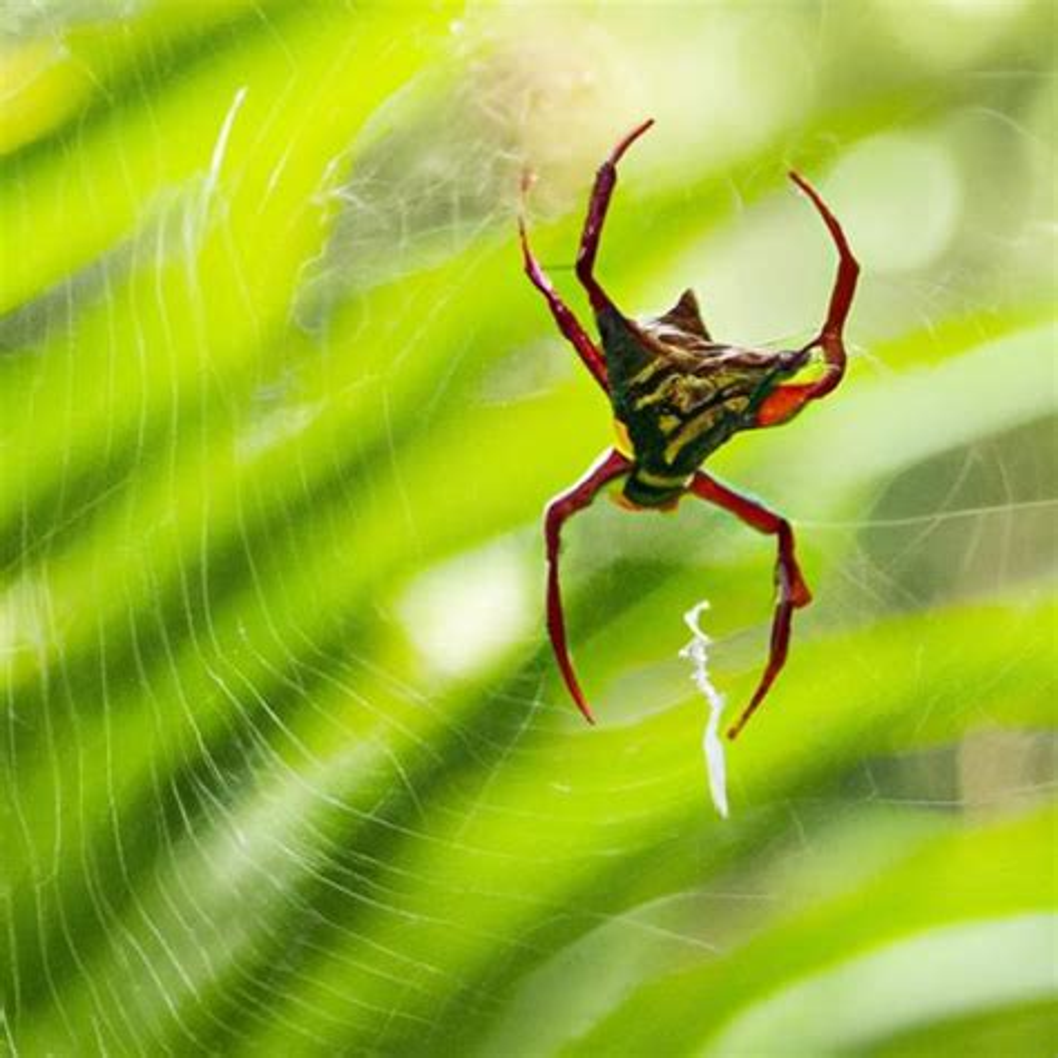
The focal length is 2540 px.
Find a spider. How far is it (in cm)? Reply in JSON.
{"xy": [684, 411], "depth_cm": 11.3}
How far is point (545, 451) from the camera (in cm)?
11.9
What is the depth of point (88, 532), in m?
0.120
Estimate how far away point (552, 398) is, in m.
0.119
